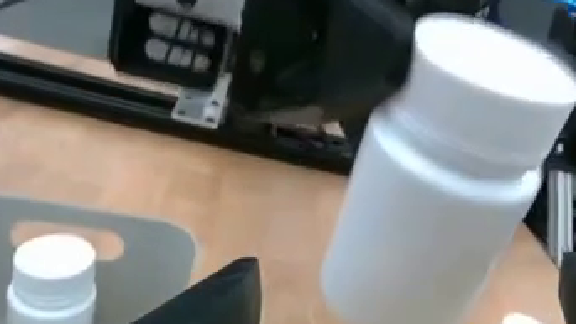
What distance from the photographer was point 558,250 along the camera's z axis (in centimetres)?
57.9

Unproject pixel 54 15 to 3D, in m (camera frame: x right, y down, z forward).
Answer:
(-1.393, -0.881, 3.496)

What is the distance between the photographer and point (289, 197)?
0.555m

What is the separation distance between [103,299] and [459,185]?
0.913 feet

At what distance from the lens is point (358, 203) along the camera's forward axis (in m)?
0.118

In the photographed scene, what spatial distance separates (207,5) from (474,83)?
119mm

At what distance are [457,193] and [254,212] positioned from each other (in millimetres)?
416

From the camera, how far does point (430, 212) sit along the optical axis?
105 millimetres

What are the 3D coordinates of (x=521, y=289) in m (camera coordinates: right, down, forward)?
(0.228, 0.125, 0.505)

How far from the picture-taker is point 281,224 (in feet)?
1.656

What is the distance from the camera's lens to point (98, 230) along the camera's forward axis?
1.037 feet

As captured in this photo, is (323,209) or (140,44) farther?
(323,209)

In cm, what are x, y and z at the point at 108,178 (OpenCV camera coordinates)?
(-15.5, 1.5, 49.9)

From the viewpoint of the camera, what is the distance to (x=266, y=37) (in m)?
0.164

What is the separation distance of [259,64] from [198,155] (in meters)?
0.426

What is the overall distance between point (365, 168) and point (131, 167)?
0.443 metres

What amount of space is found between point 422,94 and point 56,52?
0.701 meters

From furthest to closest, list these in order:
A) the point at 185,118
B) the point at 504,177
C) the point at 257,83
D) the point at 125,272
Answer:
1. the point at 185,118
2. the point at 125,272
3. the point at 257,83
4. the point at 504,177

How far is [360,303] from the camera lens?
124 mm

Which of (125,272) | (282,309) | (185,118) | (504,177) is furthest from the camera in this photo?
(185,118)

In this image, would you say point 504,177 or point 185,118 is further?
point 185,118

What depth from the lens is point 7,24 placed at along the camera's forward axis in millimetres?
3168

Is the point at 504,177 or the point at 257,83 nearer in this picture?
the point at 504,177
